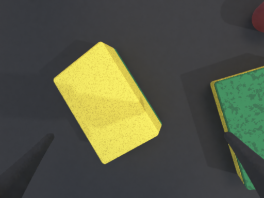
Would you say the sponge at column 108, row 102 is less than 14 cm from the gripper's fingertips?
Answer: yes
